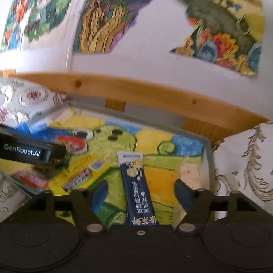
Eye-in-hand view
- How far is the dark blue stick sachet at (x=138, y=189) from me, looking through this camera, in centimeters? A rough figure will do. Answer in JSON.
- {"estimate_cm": 20}
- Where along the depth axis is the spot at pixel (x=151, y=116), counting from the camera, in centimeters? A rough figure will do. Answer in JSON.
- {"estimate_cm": 35}
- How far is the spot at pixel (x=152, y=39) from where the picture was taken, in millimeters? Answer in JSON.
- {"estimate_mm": 352}
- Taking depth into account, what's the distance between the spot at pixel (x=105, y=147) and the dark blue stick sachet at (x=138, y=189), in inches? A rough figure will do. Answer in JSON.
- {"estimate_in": 5}
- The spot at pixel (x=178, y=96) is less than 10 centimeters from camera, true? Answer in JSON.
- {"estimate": false}
